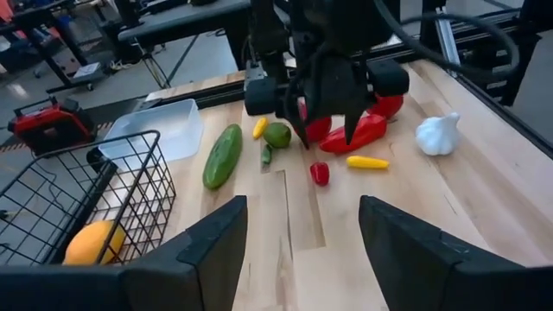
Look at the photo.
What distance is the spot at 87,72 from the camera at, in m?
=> 3.877
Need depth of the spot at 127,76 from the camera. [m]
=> 3.779
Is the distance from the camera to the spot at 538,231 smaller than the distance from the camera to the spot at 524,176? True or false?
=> true
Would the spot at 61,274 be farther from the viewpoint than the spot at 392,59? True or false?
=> false
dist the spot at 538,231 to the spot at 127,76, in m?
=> 4.357
